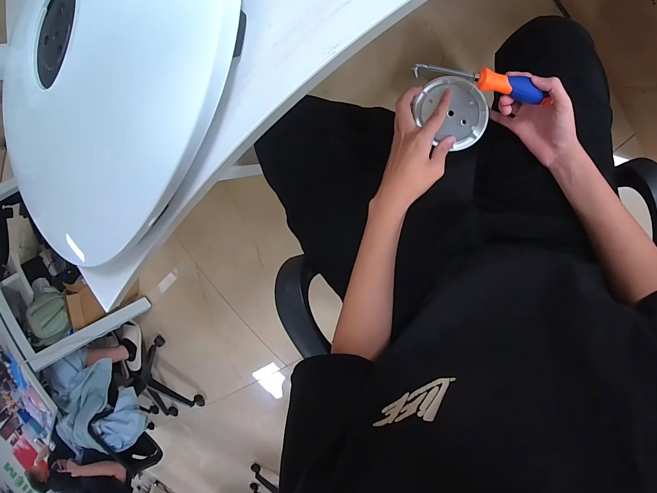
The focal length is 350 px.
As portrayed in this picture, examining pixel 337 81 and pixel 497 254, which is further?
pixel 337 81

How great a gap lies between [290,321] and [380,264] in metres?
0.170

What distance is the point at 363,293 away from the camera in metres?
0.447

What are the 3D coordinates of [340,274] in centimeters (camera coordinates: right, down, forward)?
(1.9, 4.7, 58.0)

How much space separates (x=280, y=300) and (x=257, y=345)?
909 mm

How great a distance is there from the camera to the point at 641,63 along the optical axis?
431 millimetres

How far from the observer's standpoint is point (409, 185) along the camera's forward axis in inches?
16.85

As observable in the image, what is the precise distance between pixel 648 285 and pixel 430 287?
0.277 metres

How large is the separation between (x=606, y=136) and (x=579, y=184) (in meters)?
0.132

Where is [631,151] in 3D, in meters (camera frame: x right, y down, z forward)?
(0.846, -0.244, 0.681)

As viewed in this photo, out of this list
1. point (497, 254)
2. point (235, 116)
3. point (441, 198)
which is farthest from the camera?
point (441, 198)

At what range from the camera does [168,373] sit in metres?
1.593

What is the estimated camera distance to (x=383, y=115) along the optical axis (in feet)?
1.855

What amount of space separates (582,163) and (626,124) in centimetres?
61.0

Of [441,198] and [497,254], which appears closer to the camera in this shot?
[497,254]

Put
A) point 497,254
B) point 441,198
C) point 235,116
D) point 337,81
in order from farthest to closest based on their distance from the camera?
1. point 337,81
2. point 441,198
3. point 497,254
4. point 235,116

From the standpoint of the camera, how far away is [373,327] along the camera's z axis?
0.436m

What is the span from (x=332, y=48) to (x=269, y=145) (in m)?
0.376

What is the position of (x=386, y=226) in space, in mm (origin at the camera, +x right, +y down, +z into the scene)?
(74, -26, 438)

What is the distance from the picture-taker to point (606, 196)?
0.323 m

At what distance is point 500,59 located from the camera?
45.5 cm

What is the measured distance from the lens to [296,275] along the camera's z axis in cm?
51.7
